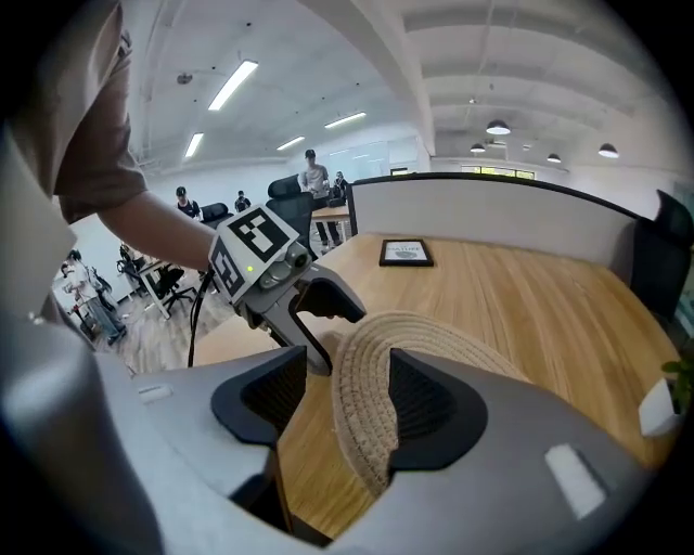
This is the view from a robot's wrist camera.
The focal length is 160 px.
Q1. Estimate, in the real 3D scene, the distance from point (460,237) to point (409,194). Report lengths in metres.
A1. 0.275 m

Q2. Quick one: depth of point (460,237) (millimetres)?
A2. 579 mm

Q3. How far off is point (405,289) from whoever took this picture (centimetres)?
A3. 35.4 cm

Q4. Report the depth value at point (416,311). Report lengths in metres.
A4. 0.288 m

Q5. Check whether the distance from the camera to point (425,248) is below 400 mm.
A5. no

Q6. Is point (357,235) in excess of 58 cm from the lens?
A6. yes

